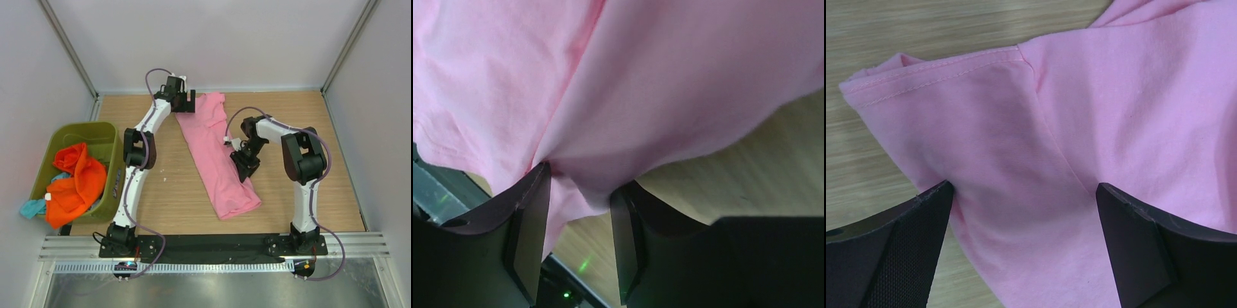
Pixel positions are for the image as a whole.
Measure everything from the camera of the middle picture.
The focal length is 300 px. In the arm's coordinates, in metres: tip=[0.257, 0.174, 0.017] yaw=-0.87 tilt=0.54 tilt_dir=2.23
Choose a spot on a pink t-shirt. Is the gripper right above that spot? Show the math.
Pink t-shirt: at (681, 42)
Spot straight below the gripper: (578, 169)
Offset right in the image ≈ 0.028 m
Offset up in the image ≈ 0.071 m
Image right, in the arm's axes = (cos(yaw), sin(yaw)) = (cos(-0.87), sin(-0.87)) = (0.645, -0.764)
Image up, in the arm's axes = (-sin(yaw), cos(yaw)) = (0.764, 0.645)
Move = offset right * image right + offset up * image up = 0.028 * (0.645, -0.764) + 0.071 * (0.764, 0.645) = (0.072, 0.024) m
New position = tip + move = (0.257, 0.174) + (0.072, 0.024) = (0.329, 0.198) m
Distance to move = sqrt(0.072^2 + 0.024^2) = 0.076 m
Lined up (within 0.02 m)? 0.076 >= 0.02, so no
